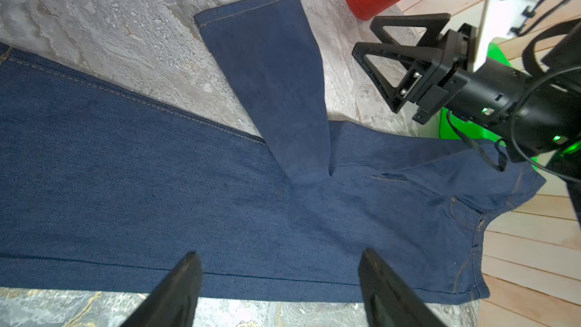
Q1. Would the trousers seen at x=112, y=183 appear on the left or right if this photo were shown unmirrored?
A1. Left

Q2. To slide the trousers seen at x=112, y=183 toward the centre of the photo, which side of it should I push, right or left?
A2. Left

